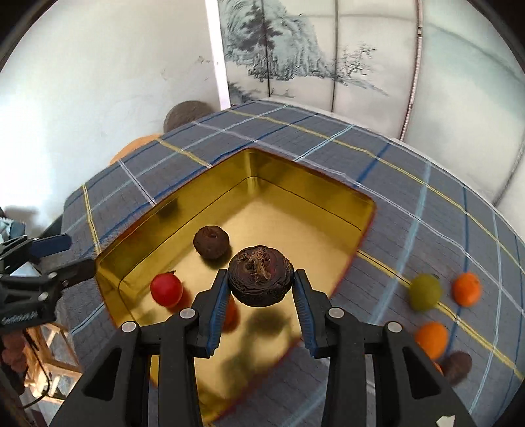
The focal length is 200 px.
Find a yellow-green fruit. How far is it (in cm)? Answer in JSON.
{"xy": [425, 289], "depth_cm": 12.8}
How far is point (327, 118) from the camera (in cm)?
44.2
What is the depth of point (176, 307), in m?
0.17
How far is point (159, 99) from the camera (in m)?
1.21
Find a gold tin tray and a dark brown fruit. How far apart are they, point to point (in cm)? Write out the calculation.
Gold tin tray: at (263, 197), depth ≈ 25.5 cm
Dark brown fruit: at (259, 272), depth ≈ 10.6 cm
Offset across the image ≈ 5.8 cm
Depth offset = 25.5 − 10.6 = 14.9 cm
Straight-line distance = √(offset across the image² + depth offset²) = √(5.8² + 14.9²) = 16.0 cm
